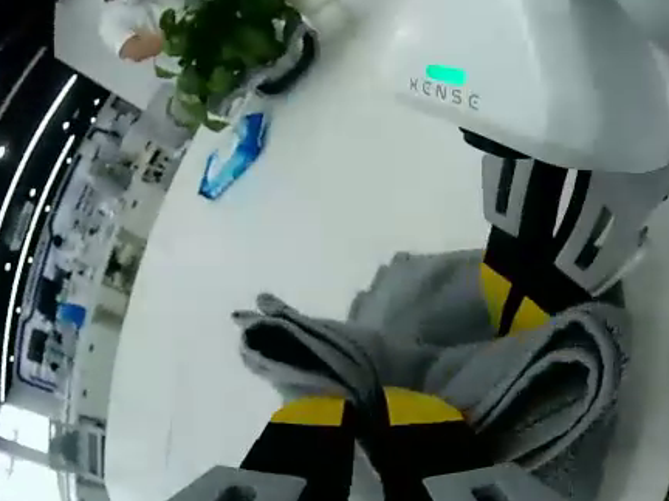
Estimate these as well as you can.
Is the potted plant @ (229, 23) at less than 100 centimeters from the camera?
yes
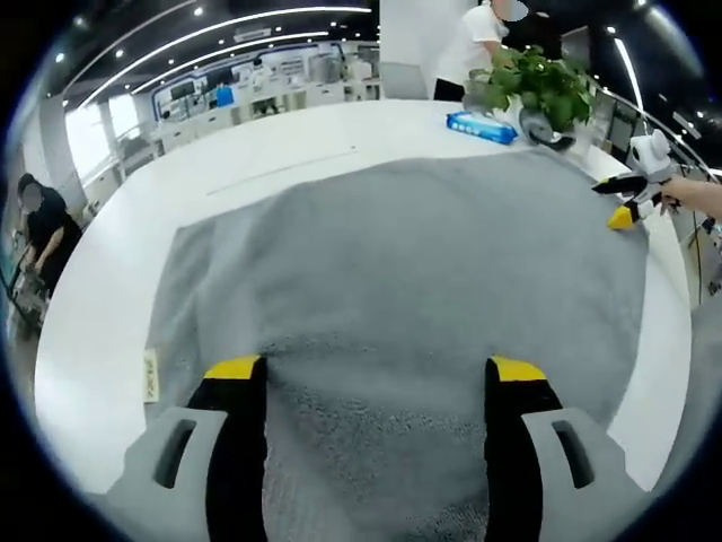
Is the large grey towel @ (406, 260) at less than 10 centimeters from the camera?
no
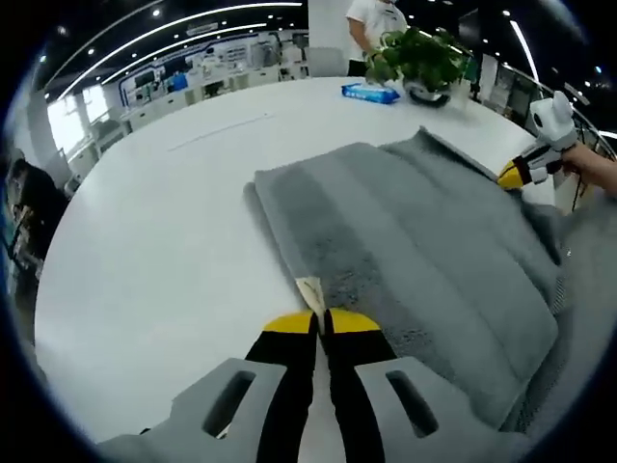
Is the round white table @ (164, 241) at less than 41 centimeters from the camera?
yes
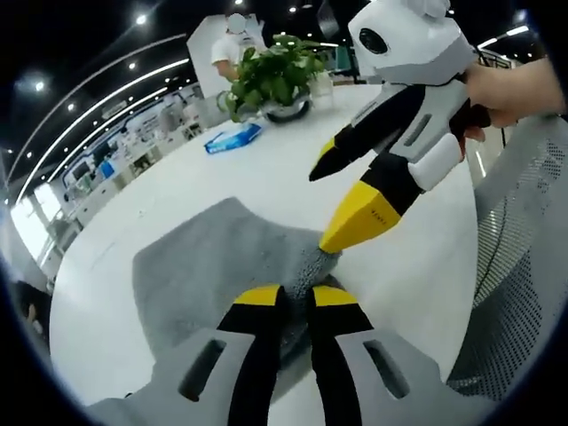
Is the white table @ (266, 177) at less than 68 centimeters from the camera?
yes
